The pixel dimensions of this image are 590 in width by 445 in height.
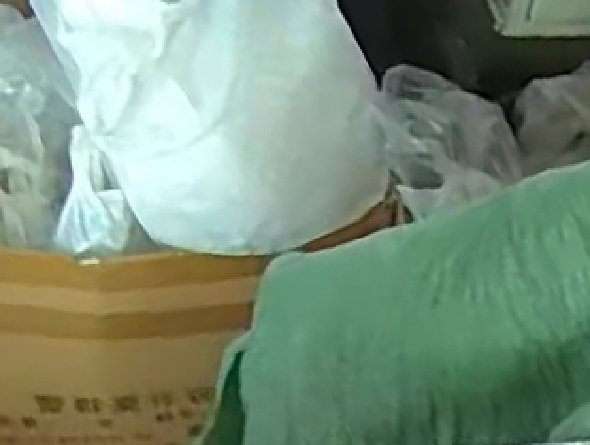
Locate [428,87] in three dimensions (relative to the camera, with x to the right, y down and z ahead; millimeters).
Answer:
(171, -172, 1359)

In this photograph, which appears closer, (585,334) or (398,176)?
(585,334)

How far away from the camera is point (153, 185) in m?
1.09

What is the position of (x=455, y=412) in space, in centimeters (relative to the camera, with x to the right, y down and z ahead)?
(11.0, 13.0, 74.2)

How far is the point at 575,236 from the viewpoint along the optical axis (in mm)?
674

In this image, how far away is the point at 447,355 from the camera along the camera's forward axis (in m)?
0.74

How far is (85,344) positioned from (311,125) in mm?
387

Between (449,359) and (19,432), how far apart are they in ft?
2.88

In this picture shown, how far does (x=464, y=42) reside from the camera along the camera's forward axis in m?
1.58

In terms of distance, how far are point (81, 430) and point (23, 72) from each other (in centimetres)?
49.8

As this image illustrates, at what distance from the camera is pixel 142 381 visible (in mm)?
1388

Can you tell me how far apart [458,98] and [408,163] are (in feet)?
0.42

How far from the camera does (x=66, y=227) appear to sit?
124.2cm

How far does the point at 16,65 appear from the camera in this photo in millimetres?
1269

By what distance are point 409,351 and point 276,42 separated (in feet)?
1.55

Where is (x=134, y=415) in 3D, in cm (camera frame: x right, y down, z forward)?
(-21.5, 25.9, 145.5)

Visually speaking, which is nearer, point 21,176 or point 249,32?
point 249,32

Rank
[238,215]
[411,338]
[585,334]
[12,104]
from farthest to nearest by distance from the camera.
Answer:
[12,104] > [238,215] > [411,338] > [585,334]

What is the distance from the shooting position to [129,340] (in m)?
1.31

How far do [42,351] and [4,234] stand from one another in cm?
18.1

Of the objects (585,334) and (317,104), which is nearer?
(585,334)

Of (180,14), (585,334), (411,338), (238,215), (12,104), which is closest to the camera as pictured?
(585,334)

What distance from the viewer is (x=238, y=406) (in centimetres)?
88.4
